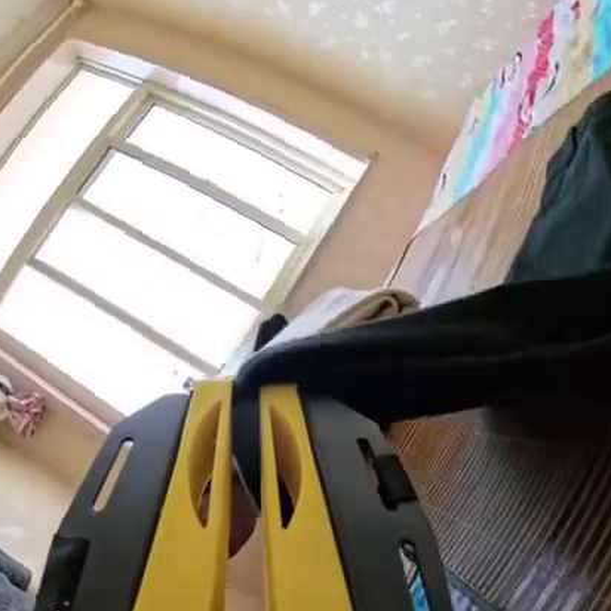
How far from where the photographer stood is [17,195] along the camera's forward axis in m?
2.095

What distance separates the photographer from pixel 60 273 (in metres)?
1.976

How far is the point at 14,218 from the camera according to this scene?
6.745ft

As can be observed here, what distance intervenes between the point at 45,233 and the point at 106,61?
1.195 metres

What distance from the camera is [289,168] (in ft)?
7.183

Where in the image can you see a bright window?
(149,257)

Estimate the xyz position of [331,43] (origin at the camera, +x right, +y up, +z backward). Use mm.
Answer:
(158, 1233, -1805)

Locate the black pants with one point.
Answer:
[593, 257]

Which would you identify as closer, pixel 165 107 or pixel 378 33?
pixel 378 33

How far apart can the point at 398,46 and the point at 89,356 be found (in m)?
2.023

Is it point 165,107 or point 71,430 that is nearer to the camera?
point 71,430

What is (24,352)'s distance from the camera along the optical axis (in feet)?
5.991

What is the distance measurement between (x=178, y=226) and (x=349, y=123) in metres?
1.012

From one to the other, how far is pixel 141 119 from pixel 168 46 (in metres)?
0.463

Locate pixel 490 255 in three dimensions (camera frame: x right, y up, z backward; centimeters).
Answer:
(32.8, 9.6, -71.7)

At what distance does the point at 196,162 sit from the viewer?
219.5cm

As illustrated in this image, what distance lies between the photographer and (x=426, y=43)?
5.057ft

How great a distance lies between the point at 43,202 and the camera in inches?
82.21
